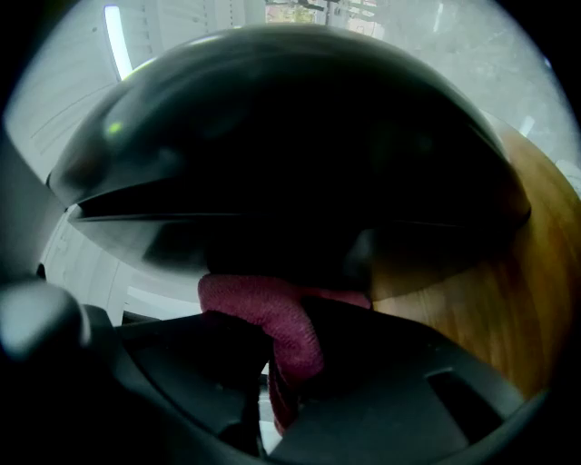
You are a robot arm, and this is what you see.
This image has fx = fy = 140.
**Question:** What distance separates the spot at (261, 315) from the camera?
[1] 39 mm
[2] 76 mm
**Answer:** 2

